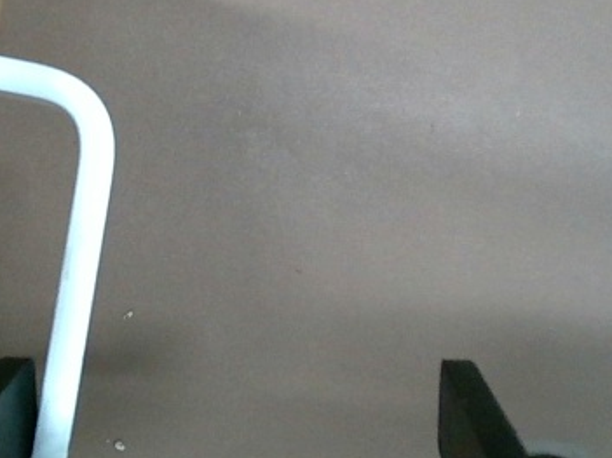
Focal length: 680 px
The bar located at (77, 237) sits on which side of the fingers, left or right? left
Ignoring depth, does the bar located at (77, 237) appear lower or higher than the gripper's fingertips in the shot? higher
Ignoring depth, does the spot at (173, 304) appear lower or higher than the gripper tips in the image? higher
